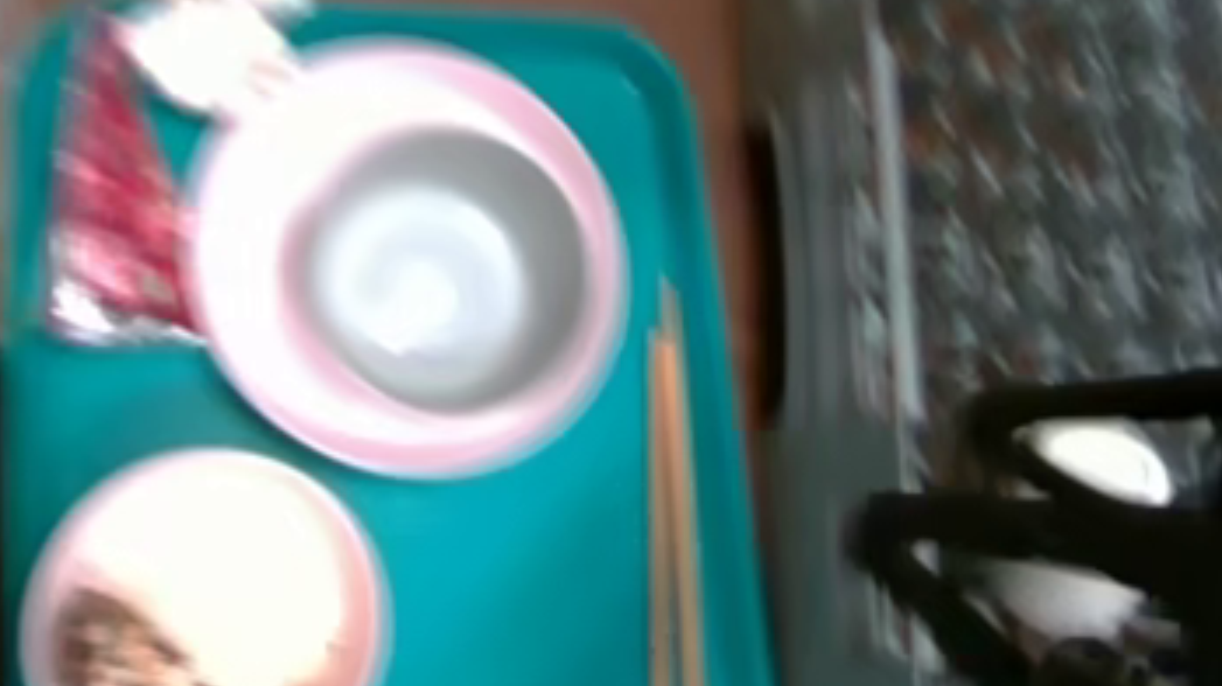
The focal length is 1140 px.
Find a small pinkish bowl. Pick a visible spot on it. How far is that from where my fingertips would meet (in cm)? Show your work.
Where the fingertips would meet: at (499, 682), depth ≈ 9.5 cm
Small pinkish bowl: at (169, 509), depth ≈ 41.9 cm
Ahead = object depth − fingertip depth = 41.9 − 9.5 = 32.4 cm
Right of the fingertips ≈ -12.5 cm
Down from the fingertips ≈ 5.1 cm
Distance = √(ahead² + right² + down²) = √(32.4² + (-12.5)² + 5.1²) = 35.1 cm
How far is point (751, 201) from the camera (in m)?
0.565
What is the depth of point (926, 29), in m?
0.599
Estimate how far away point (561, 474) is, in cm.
49.9
